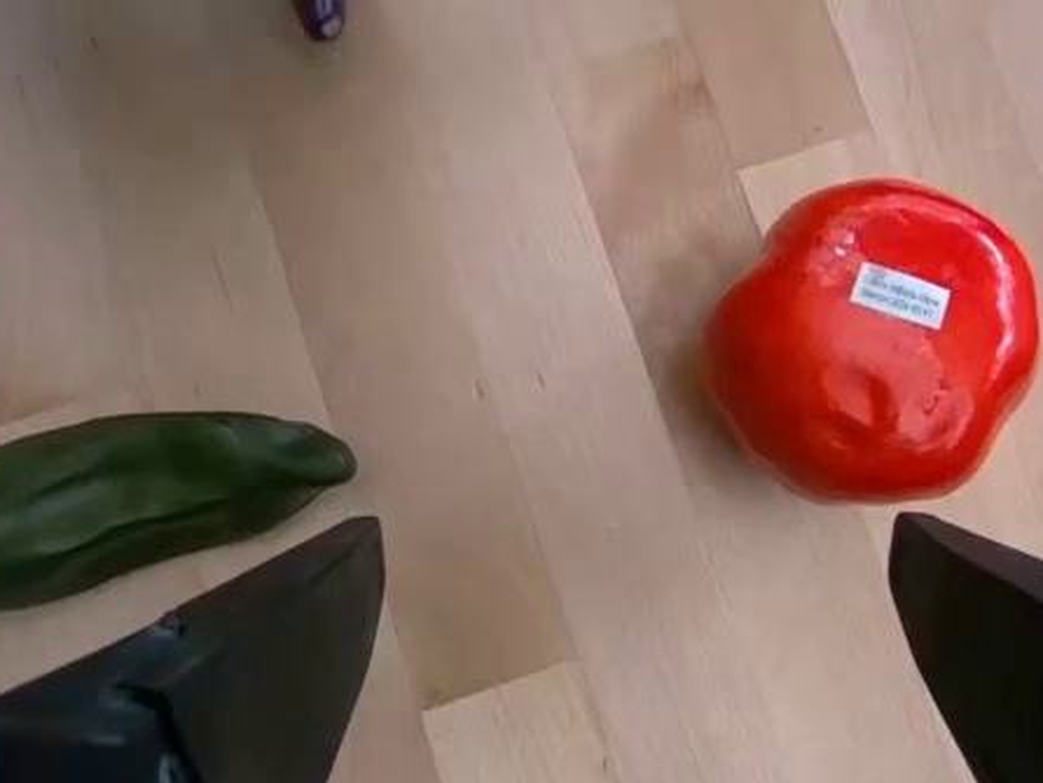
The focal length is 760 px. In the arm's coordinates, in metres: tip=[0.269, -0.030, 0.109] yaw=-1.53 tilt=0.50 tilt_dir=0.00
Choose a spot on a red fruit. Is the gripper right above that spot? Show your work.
Red fruit: pixel (875, 328)
Going straight down, the gripper lands at: (591, 544)
Gap right in the image ~ 0.060 m
Gap up in the image ~ 0.049 m
Image right, in the arm's axes = (cos(yaw), sin(yaw)) = (cos(-1.53), sin(-1.53)) = (0.041, -0.999)
Image up, in the arm's axes = (-sin(yaw), cos(yaw)) = (0.999, 0.041)
Move = gap right * image right + gap up * image up = 0.060 * (0.041, -0.999) + 0.049 * (0.999, 0.041) = (0.051, -0.058) m
Goal = tip + move = (0.269, -0.030) + (0.051, -0.058) = (0.320, -0.088) m
Length of the move = sqrt(0.051**2 + (-0.058)**2) = 0.077 m
Lined up (within 0.02 m)? 0.077 >= 0.02, so no
